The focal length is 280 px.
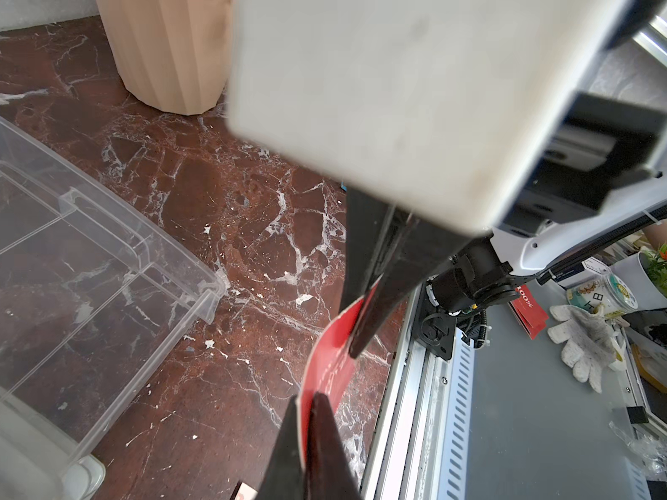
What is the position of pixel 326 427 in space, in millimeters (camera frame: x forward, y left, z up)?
(77, 2, -45)

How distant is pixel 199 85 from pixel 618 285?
0.917 metres

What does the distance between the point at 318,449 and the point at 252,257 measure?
33.4cm

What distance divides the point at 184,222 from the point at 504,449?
0.541 metres

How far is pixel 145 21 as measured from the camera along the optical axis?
1.037 ft

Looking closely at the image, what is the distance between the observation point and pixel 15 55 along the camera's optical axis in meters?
0.353

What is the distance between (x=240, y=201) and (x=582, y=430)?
0.687 m

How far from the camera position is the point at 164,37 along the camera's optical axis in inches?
13.08

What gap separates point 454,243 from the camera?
3.58 inches

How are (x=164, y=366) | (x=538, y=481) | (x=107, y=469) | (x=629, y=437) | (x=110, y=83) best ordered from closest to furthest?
(x=107, y=469)
(x=164, y=366)
(x=110, y=83)
(x=538, y=481)
(x=629, y=437)

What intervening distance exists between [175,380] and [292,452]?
267mm

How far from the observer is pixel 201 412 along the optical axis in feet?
0.899

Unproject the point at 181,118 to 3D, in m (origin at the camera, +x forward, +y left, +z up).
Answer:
(0.441, 0.249, 0.201)

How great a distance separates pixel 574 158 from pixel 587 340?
0.766 m

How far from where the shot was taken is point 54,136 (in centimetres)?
32.9

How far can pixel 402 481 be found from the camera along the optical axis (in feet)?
1.113

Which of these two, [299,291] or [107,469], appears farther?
[299,291]

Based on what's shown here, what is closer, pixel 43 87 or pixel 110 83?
pixel 43 87

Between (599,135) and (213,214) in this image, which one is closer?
(599,135)

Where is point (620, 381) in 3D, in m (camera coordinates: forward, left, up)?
(0.662, -0.608, -0.262)

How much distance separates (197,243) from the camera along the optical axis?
0.355 m

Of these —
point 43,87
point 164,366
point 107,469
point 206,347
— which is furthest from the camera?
point 43,87

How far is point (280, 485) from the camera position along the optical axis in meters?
0.061
